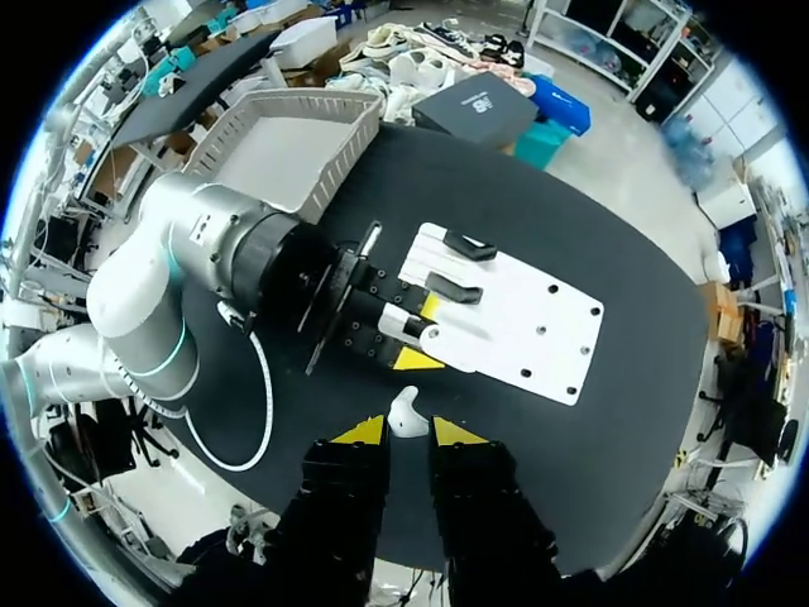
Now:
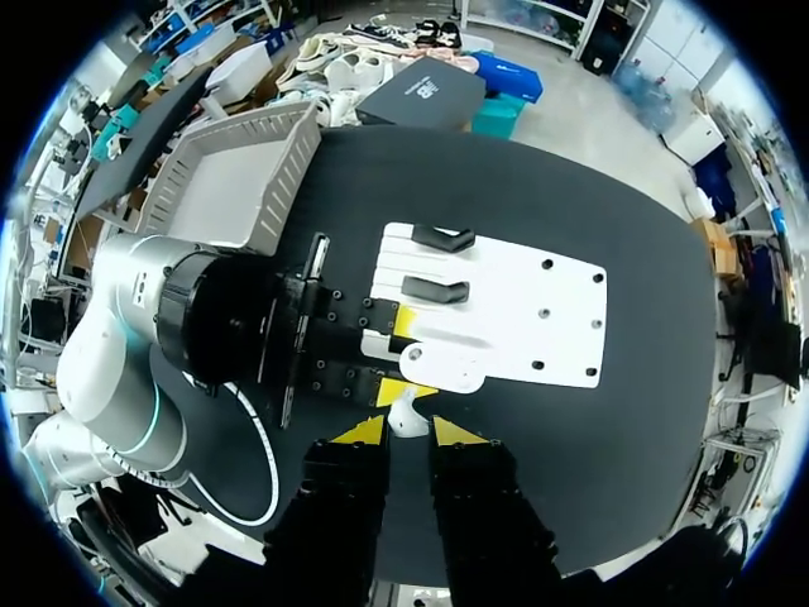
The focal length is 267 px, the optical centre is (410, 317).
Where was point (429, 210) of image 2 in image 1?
[462, 219]
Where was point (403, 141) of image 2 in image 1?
[452, 151]
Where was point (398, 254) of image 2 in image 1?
[428, 252]
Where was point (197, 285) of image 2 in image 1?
[284, 240]
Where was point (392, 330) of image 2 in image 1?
[419, 311]
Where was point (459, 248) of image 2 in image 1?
[481, 258]
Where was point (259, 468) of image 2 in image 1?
[254, 415]
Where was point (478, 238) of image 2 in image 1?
[499, 253]
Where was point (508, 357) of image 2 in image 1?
[502, 359]
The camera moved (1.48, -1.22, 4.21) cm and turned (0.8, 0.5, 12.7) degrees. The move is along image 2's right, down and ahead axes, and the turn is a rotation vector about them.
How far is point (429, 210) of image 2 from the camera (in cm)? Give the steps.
In image 1: (462, 219)
Lens distortion: small
With the camera's turn undone = (462, 219) rotated by (-0.8, -0.5, -12.7) degrees = (437, 215)
Disparity in x = 437 - 429 = 8 px, too small to triangulate
Depth ~ 31.7 cm
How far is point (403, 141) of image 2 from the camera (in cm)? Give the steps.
In image 1: (452, 151)
Lens distortion: too large to triangulate
Depth ~ 33.4 cm
